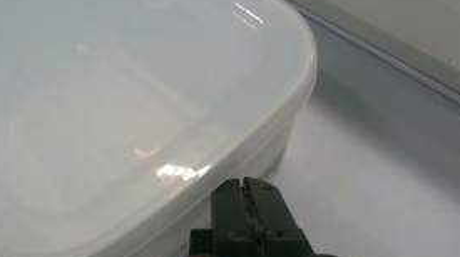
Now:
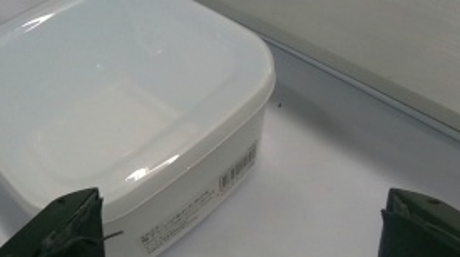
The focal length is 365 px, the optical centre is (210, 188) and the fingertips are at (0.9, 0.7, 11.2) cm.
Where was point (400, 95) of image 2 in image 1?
[456, 83]
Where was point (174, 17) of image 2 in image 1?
out of view
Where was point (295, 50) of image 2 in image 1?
[324, 20]
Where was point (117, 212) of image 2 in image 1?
out of view
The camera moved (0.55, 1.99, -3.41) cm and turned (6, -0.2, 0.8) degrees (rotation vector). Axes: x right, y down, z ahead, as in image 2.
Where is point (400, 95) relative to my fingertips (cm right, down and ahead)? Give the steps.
In image 1: (456, 83)
Lens distortion: small
Without the rotation = (456, 83) rotated by (-6, 0.2, -0.8) degrees = (451, 120)
Parallax in x = 451 - 400 = 51 px
Pixels from centre = 451 - 210 = 241 px
Depth = (focal length * move right - pixels from centre * move ahead) / parallax = (365 * 0.55 - 241 * (-3.41)) / 51 = (200.75 - (-821.81)) / 51 = 1022.56 / 51 = 20.1 cm
Right of the camera = (x - centre x) * depth / focal length = (400 - 210) * 20.1 / 365 = 10.5 cm
Down from the camera = (y - centre y) * depth / focal length = (95 - 188) * 20.1 / 365 = -5.1 cm
Offset = (right, down, depth) - fingertips = (10.5, -5.1, 20.1) - (0.9, 0.7, 11.2) = (9.6, -5.8, 8.9) cm
Would closing now pinch that exact spot? no
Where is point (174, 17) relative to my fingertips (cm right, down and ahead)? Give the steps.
In image 1: out of view, so can't triangulate
Estimated depth ≈ 16.4 cm
Right of the camera = (x - centre x) * depth / focal length = (174 - 210) * 16.4 / 365 = -1.6 cm
Down from the camera = (y - centre y) * depth / focal length = (17 - 188) * 16.4 / 365 = -7.7 cm
Offset = (right, down, depth) - fingertips = (-1.6, -7.7, 16.4) - (0.9, 0.7, 11.2) = (-2.5, -8.4, 5.2) cm
Would closing now pinch that exact spot? no
